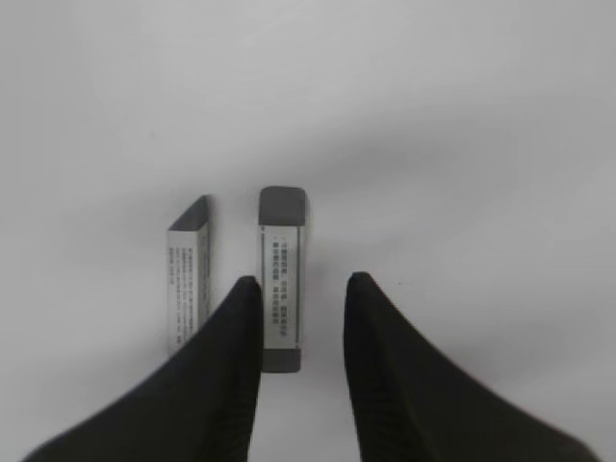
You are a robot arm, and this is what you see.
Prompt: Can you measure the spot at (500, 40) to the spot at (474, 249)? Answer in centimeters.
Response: 6.9 cm

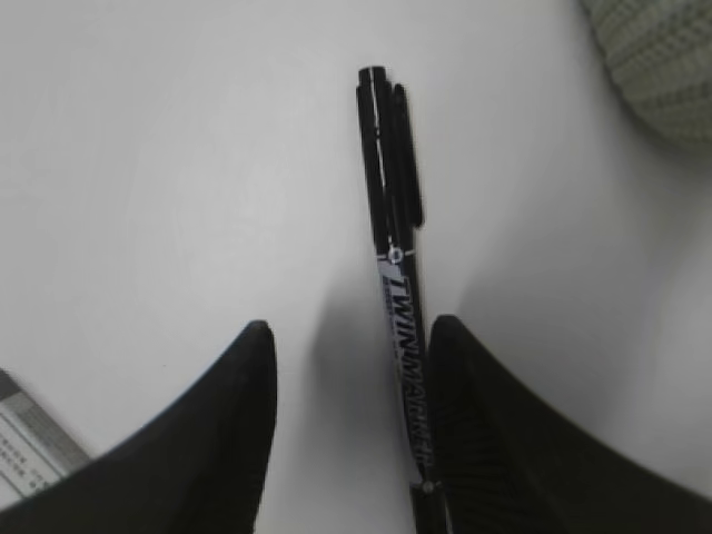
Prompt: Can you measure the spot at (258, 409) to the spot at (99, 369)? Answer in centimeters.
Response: 7.6 cm

